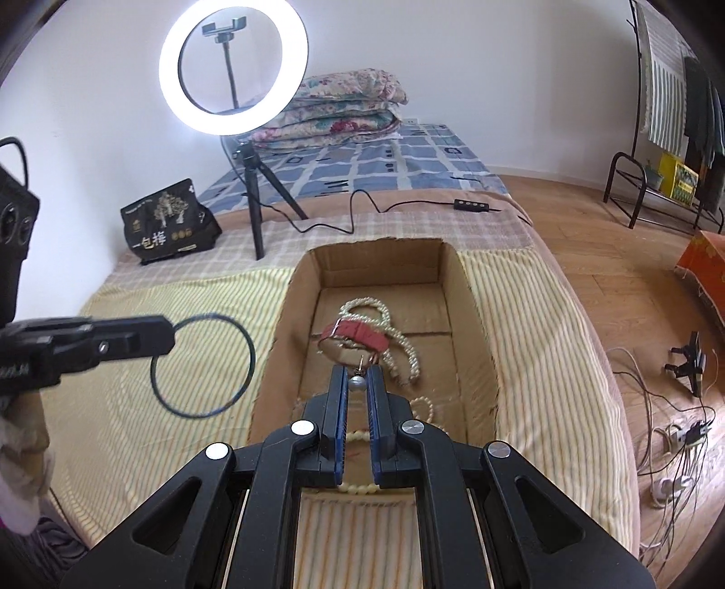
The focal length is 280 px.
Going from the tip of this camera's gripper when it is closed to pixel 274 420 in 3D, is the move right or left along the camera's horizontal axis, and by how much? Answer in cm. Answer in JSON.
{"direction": "left", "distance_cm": 6.8}

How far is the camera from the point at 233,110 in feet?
1.080

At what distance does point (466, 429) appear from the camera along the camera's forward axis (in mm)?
204

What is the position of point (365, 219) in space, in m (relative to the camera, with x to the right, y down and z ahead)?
(0.015, -0.147, 0.486)

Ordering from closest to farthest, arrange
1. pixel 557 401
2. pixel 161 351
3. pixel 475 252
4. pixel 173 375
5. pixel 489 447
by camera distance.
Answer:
pixel 489 447 < pixel 161 351 < pixel 557 401 < pixel 173 375 < pixel 475 252

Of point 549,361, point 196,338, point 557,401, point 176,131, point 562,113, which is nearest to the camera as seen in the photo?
point 557,401

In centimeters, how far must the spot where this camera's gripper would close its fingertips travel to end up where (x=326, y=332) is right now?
11.9

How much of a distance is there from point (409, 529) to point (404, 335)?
0.191 metres

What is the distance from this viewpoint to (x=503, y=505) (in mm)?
44

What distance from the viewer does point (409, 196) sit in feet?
1.750

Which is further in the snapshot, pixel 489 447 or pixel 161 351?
pixel 161 351

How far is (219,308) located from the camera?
36.2cm

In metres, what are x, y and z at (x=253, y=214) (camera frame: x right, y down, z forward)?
(-0.174, -0.148, 0.434)

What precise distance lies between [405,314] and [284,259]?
0.221 m

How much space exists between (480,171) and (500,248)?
0.426 meters

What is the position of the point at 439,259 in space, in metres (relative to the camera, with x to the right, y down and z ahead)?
(0.097, -0.049, 0.316)

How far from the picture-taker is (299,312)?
11.31 inches

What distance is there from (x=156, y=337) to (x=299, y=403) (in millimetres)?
163

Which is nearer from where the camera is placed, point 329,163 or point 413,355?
point 413,355

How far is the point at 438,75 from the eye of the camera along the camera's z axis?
3.550 ft

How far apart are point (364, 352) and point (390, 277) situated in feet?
0.361

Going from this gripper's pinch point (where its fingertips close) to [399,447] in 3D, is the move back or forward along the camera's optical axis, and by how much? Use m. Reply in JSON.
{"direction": "back", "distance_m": 0.056}

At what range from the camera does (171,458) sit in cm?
21.1

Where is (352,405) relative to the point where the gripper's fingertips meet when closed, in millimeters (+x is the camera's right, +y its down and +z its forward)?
(-5, 57, 110)

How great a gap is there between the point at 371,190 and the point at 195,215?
15.44 inches

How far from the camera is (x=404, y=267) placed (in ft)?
1.076
